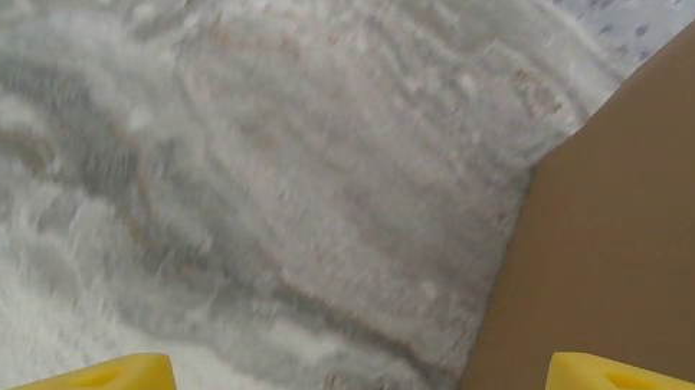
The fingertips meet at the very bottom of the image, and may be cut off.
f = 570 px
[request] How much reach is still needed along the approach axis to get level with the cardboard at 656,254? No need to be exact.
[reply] About 10 cm.
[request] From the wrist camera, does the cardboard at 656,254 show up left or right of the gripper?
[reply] right
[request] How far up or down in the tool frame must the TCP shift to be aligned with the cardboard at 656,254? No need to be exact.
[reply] 4 cm down.
